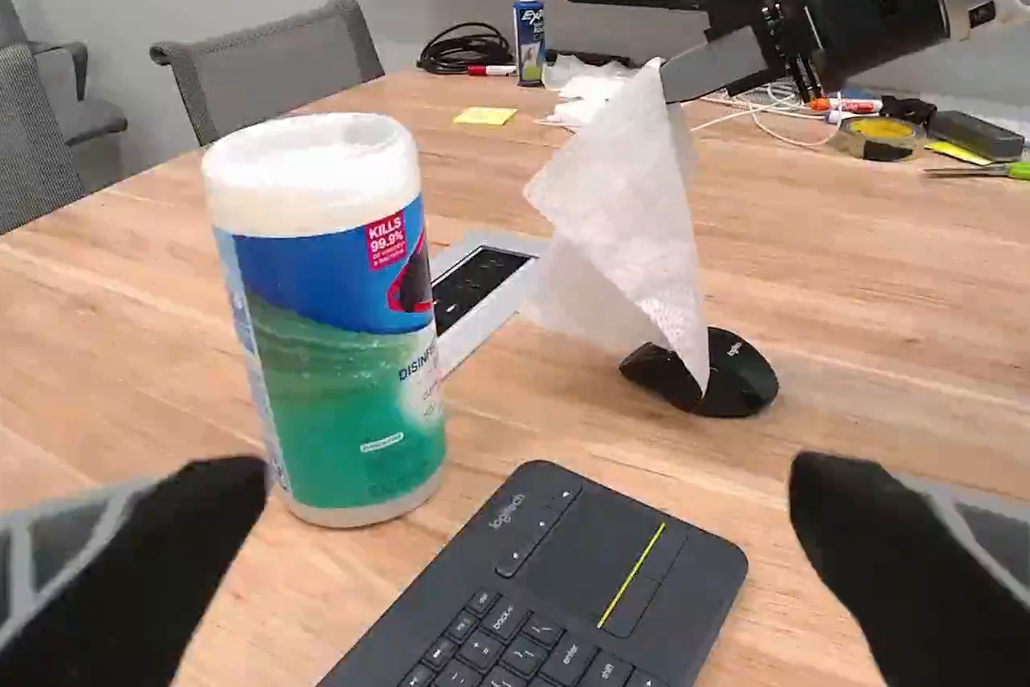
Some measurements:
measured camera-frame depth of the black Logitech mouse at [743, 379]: 50.6 cm
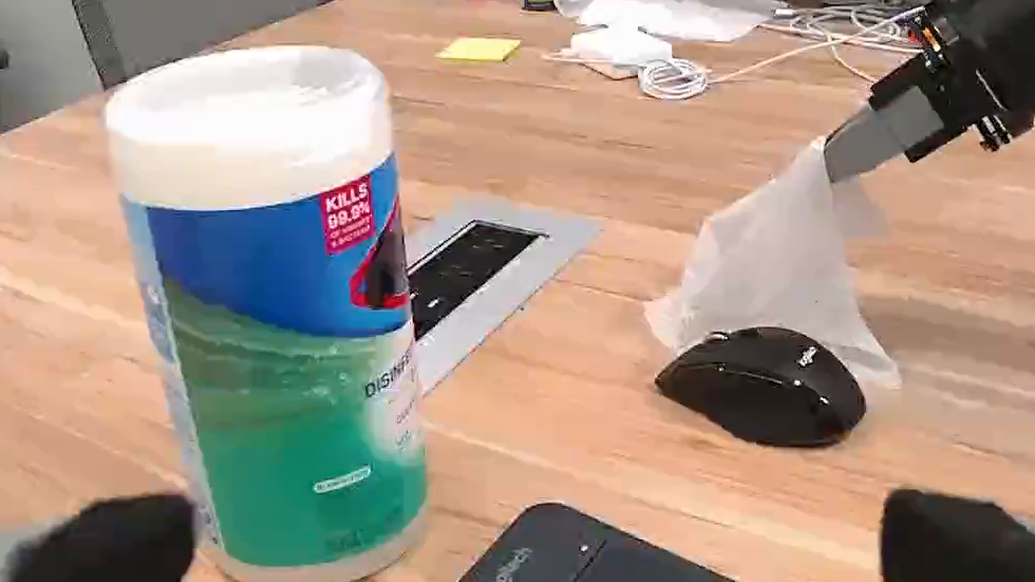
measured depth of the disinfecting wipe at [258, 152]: 34.6 cm
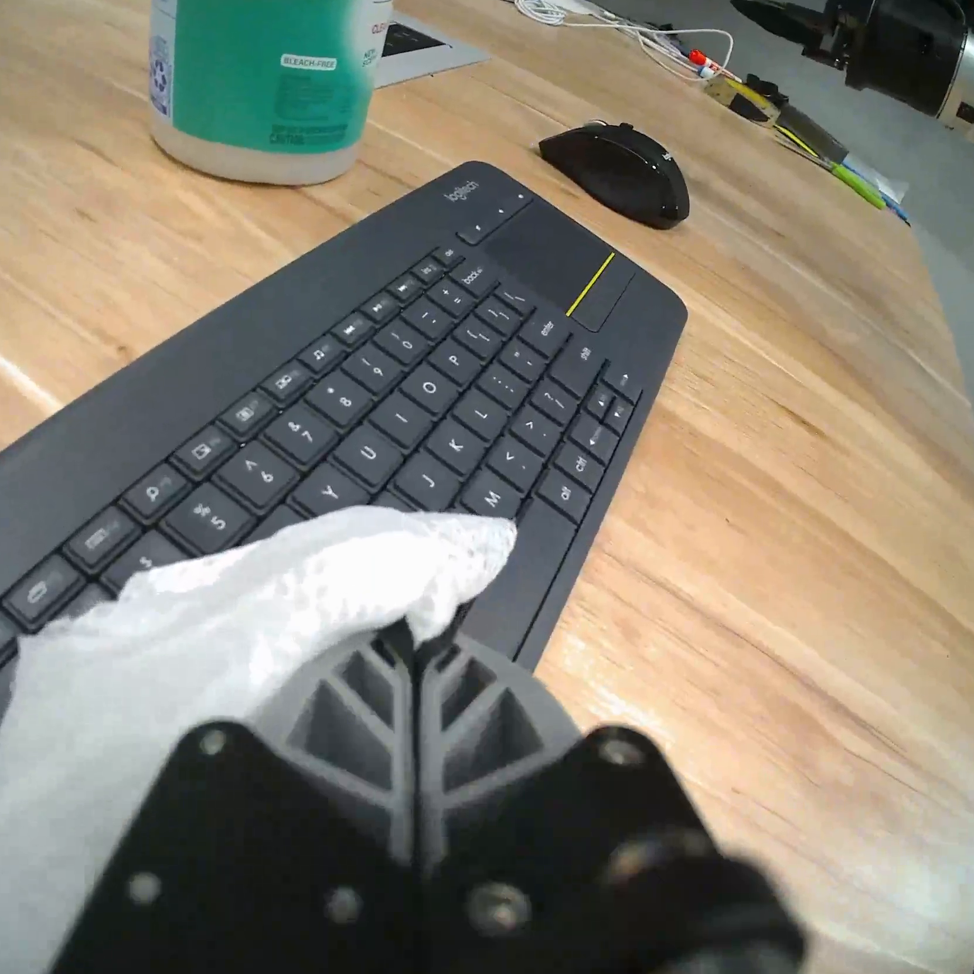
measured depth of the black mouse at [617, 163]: 33.9 cm
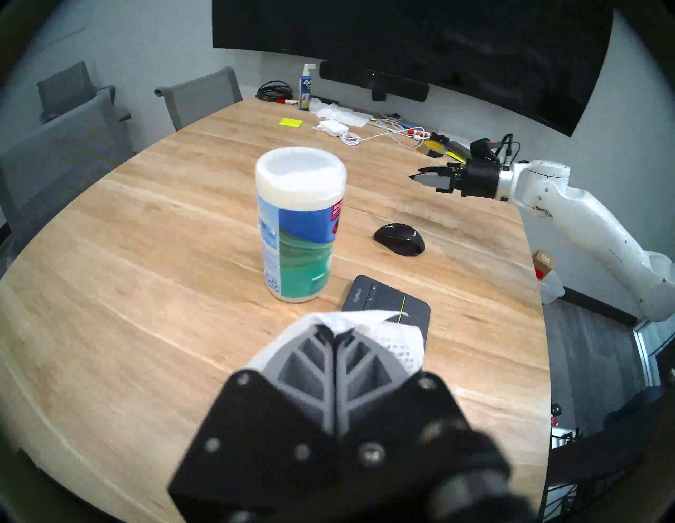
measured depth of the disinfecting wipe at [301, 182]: 26.8 cm
